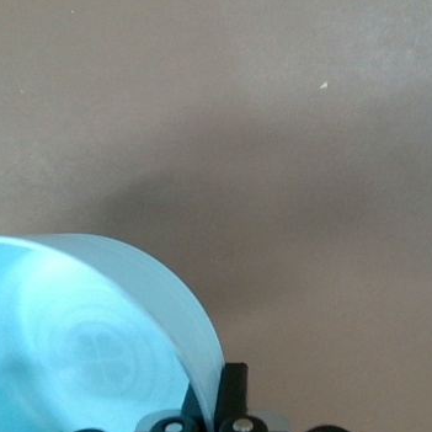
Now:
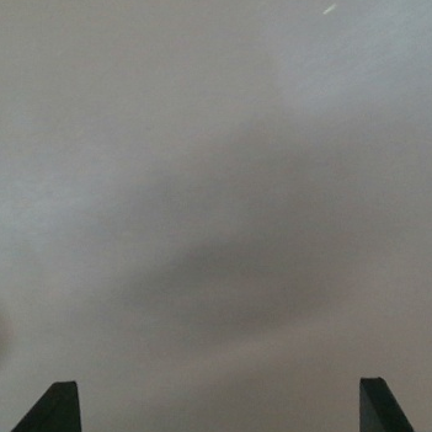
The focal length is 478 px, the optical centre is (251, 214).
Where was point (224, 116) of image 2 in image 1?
[198, 182]
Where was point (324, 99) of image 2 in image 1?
[306, 177]
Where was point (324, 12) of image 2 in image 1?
[315, 88]
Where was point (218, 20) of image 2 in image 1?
[200, 80]
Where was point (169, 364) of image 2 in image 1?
hidden
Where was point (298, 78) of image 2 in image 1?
[281, 152]
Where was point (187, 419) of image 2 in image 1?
out of view
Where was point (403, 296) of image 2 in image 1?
[368, 383]
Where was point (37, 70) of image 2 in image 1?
out of view
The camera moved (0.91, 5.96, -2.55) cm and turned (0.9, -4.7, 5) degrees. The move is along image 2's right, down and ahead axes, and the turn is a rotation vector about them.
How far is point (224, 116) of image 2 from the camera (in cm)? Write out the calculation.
Match in image 1: (198, 182)
Lens distortion: small
With the camera's turn undone = (198, 182) rotated by (-0.9, 4.7, -5) degrees = (235, 193)
Shift in y = 193 - 116 = 77 px
Pixels from centre = 193 - 214 = -21 px
Depth = (focal length · move down - pixels from centre · move ahead) / shift = (478 · 5.96 - (-21) · (-2.55)) / 77 = (2848.88 - 53.55) / 77 = 2795.33 / 77 = 36.3 cm
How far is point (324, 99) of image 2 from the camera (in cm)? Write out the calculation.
Match in image 1: (306, 177)
Lens distortion: small
With the camera's turn undone = (306, 177) rotated by (-0.9, 4.7, -5) degrees = (343, 178)
Shift in y = 178 - 99 = 79 px
Pixels from centre = 178 - 214 = -36 px
Depth = (focal length · move down - pixels from centre · move ahead) / shift = (478 · 5.96 - (-36) · (-2.55)) / 79 = (2848.88 - 91.8) / 79 = 2757.08 / 79 = 34.9 cm
